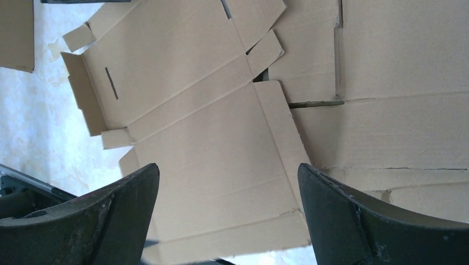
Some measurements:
[request] To reach the cardboard @ [16, 13], does the plain brown corrugated paper box @ [171, 99] need to go left or right, judging by the image?
A: left
B: right
[reply] A: left
[request] Does a forward move of 20 cm leave the gripper's fingertips short of the cardboard @ [16, 13]?
A: Yes
B: No
[reply] A: Yes
